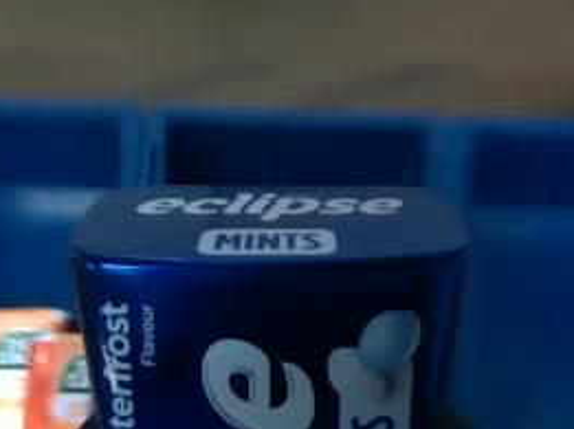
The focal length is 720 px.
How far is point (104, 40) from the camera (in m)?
0.346
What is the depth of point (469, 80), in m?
0.339
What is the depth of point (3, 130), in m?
0.256
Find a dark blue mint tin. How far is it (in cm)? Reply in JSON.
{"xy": [265, 366], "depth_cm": 6.3}
